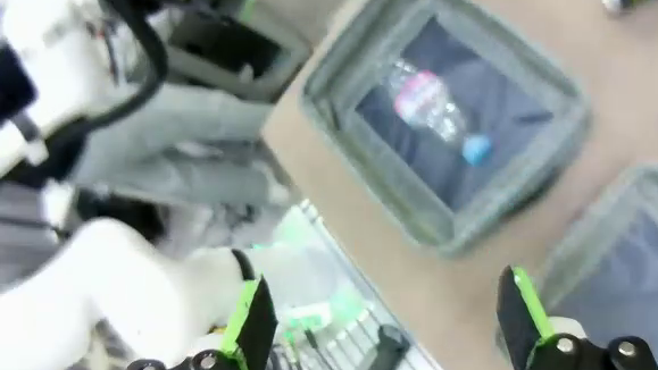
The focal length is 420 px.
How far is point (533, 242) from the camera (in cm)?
40.8
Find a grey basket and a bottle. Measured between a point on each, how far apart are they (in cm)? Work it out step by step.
Grey basket: pixel (400, 13), depth ≈ 51.6 cm
Bottle: pixel (423, 101), depth ≈ 44.5 cm
Difference across the image ≈ 13.4 cm
Depth difference = 51.6 - 44.5 = 7.1 cm
Straight-line distance = sqrt(difference across the image^2 + depth difference^2) = sqrt(13.4^2 + 7.1^2) = 15.2 cm
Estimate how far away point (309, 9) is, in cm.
186.6
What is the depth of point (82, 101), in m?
0.459
